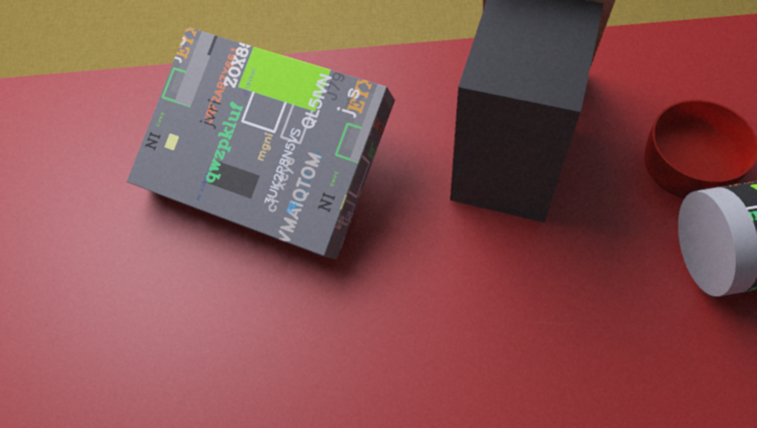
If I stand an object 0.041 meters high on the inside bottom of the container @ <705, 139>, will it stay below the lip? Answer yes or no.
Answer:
No
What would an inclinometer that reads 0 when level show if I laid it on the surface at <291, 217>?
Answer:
24°
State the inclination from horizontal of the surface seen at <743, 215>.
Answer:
1°
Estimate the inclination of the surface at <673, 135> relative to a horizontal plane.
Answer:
0°
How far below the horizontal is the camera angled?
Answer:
60°
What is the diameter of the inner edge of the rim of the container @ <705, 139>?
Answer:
0.071 meters
